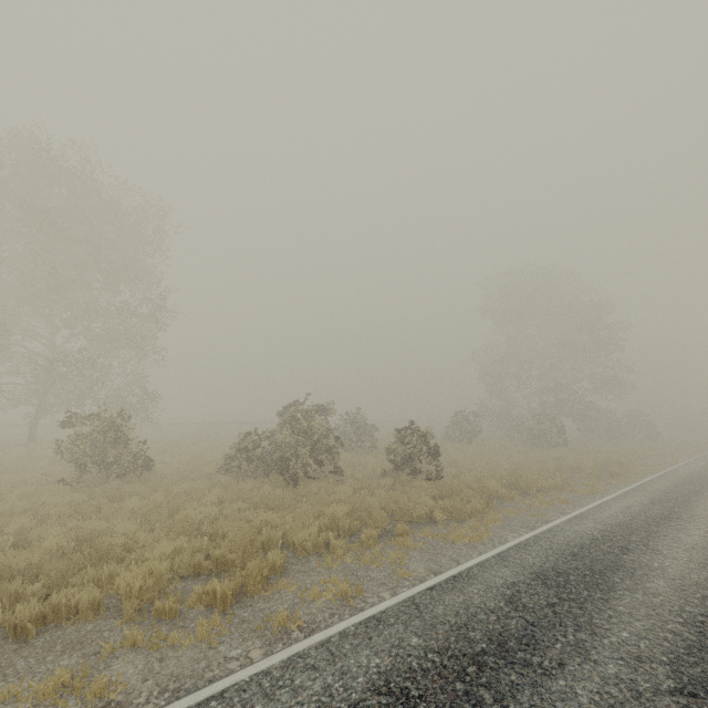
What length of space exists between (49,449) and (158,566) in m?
19.6

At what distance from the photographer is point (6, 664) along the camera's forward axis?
430 centimetres

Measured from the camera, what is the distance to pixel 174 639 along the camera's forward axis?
4.76m

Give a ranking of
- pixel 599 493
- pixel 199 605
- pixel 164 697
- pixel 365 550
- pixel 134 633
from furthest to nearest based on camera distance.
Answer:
1. pixel 599 493
2. pixel 365 550
3. pixel 199 605
4. pixel 134 633
5. pixel 164 697

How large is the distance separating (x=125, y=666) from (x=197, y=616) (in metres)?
1.12

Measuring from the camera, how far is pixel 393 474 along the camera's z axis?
46.6 ft

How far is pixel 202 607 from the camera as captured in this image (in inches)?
218

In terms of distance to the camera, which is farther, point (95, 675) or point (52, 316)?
point (52, 316)

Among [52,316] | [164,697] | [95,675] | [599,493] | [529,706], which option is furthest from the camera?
[52,316]

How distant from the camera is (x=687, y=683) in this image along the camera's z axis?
12.7 ft

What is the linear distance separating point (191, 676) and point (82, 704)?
3.49 ft

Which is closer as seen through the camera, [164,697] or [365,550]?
[164,697]

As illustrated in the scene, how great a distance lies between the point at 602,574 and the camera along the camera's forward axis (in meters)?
6.47

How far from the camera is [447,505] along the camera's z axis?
10.2 m

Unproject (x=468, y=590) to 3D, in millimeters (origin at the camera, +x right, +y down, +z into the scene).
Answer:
(1915, 3951, 5922)

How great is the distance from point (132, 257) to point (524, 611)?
27877 millimetres

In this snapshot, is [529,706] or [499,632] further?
[499,632]

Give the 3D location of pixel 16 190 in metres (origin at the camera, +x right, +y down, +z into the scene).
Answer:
(-17.24, -8.33, 18.06)

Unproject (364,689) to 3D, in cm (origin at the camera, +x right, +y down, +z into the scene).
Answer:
(11, 357, 376)

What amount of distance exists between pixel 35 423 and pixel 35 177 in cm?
1425
